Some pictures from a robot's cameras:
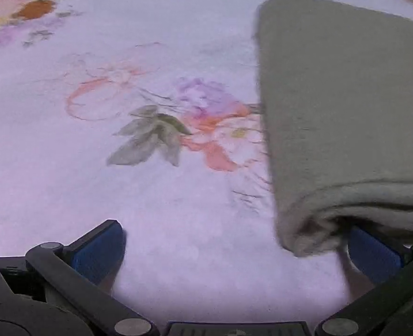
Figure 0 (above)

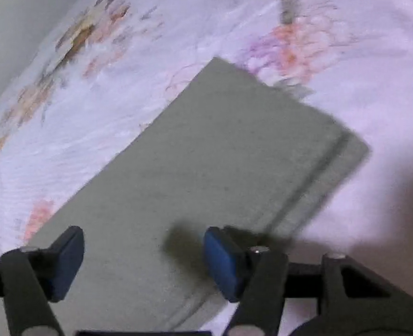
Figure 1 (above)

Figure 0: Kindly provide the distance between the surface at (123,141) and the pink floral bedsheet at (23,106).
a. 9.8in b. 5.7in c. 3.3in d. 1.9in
c
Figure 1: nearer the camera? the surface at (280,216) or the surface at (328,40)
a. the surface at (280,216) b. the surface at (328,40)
a
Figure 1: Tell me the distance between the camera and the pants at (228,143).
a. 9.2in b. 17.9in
a
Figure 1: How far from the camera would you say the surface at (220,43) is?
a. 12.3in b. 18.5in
a
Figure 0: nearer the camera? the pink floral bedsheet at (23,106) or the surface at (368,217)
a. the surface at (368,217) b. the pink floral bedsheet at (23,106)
a
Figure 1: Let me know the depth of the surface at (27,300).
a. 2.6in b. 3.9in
a
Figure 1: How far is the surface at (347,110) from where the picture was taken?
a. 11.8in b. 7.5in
b
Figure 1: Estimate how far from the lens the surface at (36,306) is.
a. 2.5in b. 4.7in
a
